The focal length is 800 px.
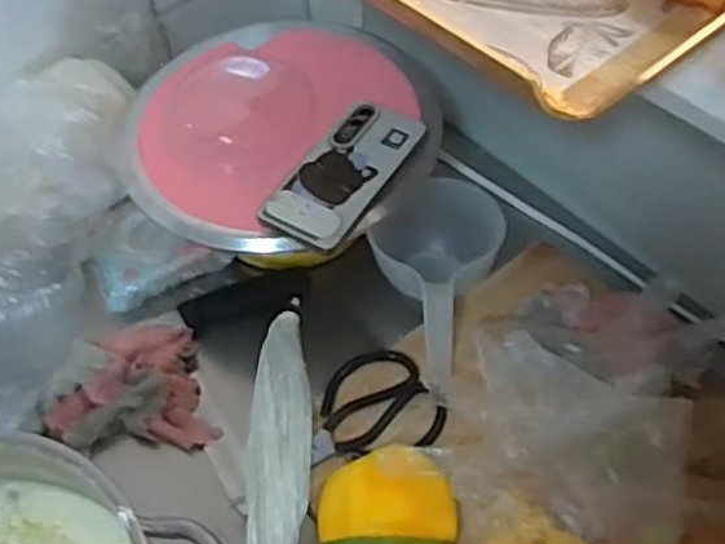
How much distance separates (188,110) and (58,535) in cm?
38.9

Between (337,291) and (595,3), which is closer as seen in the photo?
(595,3)

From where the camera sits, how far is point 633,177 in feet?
2.373

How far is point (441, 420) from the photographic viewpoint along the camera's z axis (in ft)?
2.201

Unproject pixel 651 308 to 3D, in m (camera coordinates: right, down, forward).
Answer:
(0.240, 0.030, 0.678)

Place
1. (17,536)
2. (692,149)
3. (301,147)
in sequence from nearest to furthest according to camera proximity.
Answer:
(17,536), (692,149), (301,147)

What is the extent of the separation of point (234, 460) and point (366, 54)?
1.302ft

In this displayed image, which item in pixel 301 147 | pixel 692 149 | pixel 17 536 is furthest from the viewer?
pixel 301 147

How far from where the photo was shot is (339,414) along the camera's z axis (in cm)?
67.6

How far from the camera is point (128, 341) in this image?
2.305 feet

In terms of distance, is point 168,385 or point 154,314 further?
point 154,314

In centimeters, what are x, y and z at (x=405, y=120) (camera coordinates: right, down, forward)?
(3.7, -13.3, 71.2)

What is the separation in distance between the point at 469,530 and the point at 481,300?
231mm

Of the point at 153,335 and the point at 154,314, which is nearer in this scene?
the point at 153,335

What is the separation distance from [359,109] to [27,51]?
35.6cm

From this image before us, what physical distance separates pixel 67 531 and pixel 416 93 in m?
0.473

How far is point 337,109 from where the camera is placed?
745mm

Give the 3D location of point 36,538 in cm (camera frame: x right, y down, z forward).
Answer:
(-22.3, 18.2, 53.9)

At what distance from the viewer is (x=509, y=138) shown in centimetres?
82.8

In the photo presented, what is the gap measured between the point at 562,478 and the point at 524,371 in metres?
0.085

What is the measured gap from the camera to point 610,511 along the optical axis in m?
0.573

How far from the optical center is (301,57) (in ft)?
2.522

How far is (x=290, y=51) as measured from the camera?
0.774 metres
